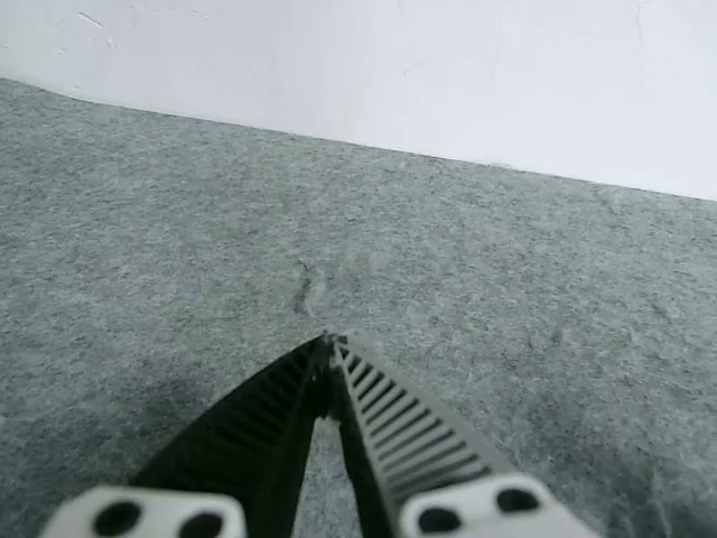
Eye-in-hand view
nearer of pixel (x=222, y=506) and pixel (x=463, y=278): pixel (x=222, y=506)
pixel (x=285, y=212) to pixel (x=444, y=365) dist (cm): 17.0
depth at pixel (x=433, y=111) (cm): 43.5
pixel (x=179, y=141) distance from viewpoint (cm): 44.3
